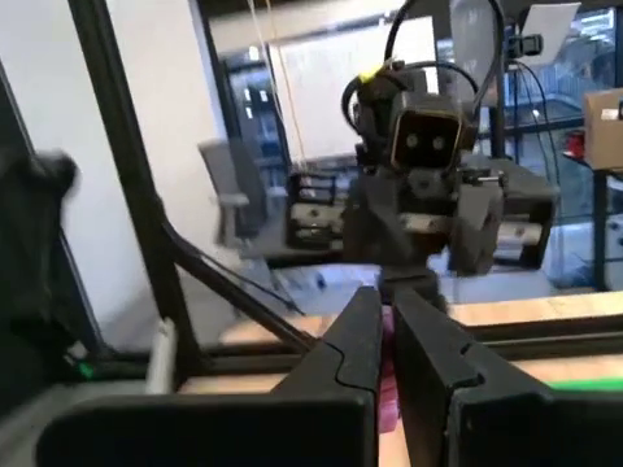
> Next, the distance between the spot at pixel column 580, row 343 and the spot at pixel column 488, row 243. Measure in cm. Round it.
Best guess: 43 centimetres.
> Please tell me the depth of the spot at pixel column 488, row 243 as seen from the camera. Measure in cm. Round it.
26 centimetres or so.
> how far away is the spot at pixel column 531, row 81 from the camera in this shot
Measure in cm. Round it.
Somewhere near 300 centimetres.
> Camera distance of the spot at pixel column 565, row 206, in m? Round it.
About 3.02 metres.
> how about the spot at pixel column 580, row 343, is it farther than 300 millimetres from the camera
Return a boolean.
True
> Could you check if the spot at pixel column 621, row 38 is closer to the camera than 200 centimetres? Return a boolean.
False
